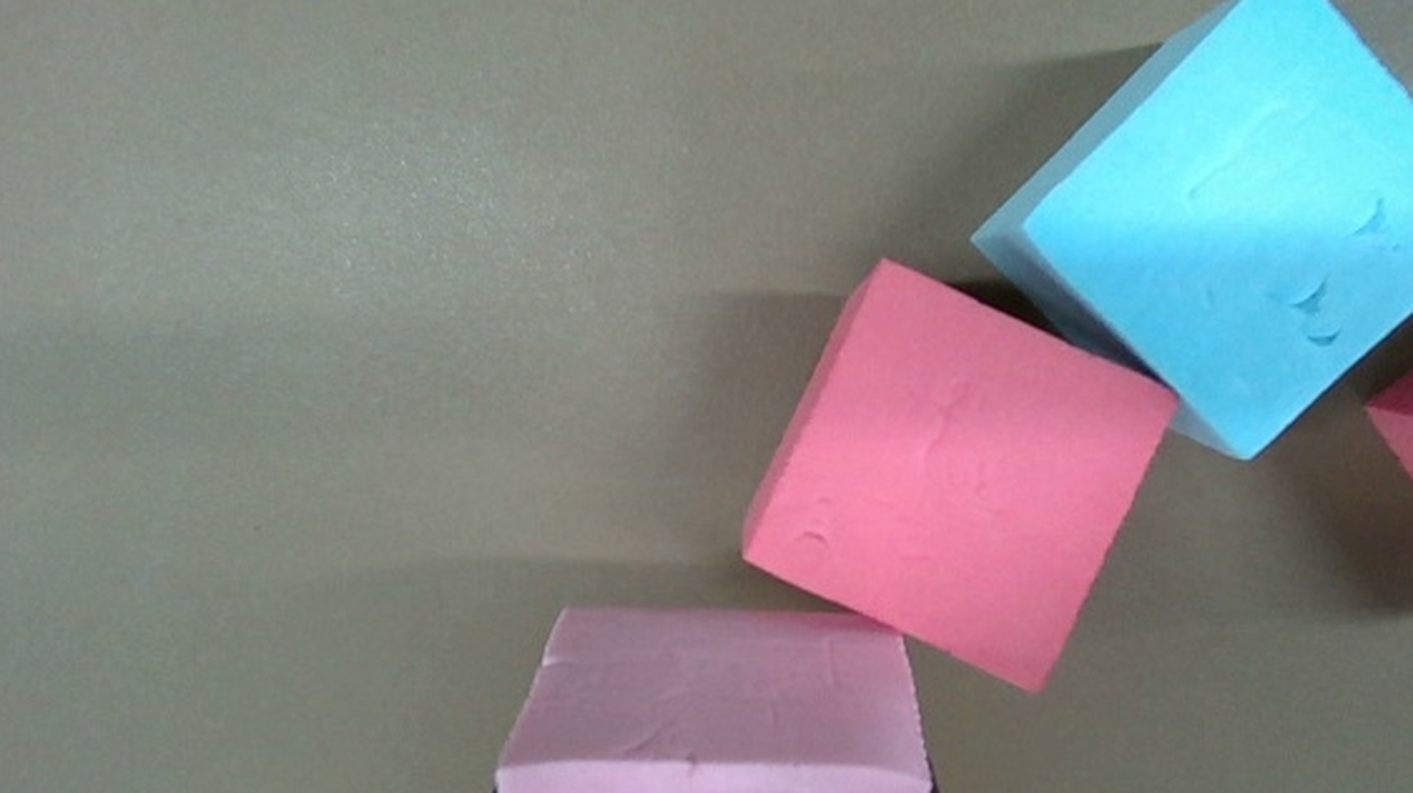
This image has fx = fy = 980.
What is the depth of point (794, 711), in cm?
14.4
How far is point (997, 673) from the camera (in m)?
0.184
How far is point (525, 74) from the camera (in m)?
0.224
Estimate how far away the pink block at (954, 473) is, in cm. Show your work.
True span ≈ 6.2 cm
Edges: (801, 403), (1107, 544)
Apparent span = √((1107 − 801)² + (544 − 403)²) = 337 px
Depth = focal length × true span ÷ apparent span = 980 × 6.2 ÷ 337 = 18.0 cm
